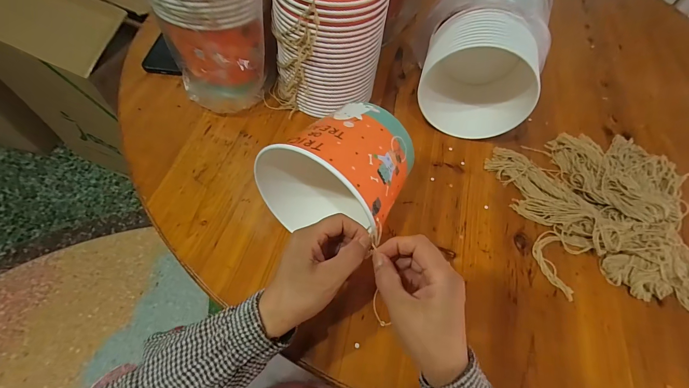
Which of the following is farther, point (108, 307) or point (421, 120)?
point (108, 307)

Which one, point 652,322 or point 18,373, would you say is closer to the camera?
point 652,322

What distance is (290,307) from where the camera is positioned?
0.253 meters

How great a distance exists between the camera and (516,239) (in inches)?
17.47

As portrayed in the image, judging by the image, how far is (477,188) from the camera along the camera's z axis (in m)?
0.482

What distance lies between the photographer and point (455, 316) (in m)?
0.247

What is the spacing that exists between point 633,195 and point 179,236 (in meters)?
0.604

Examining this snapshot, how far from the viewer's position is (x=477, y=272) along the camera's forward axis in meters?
0.415

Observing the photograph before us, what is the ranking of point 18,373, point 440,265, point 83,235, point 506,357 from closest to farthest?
point 440,265
point 506,357
point 18,373
point 83,235

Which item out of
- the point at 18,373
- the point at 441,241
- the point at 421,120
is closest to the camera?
the point at 441,241

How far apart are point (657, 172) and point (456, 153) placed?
0.998 feet

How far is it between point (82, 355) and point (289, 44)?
1143 mm

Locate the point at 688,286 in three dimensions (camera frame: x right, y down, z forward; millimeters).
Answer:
(449, 120, 410)

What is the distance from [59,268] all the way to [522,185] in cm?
144.1

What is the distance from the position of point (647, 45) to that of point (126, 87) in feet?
3.487

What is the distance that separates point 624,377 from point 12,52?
1.737 metres

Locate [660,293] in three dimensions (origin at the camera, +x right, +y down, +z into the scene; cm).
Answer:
(40.2, 12.7, 40.1)

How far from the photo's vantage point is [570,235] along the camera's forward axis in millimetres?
449

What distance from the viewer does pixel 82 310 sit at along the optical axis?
1.035 m

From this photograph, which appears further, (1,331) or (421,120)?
(1,331)

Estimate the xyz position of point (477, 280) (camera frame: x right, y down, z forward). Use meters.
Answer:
(0.173, 0.113, 0.409)

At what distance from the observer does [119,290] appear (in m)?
1.078

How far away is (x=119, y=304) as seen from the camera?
1.054 m
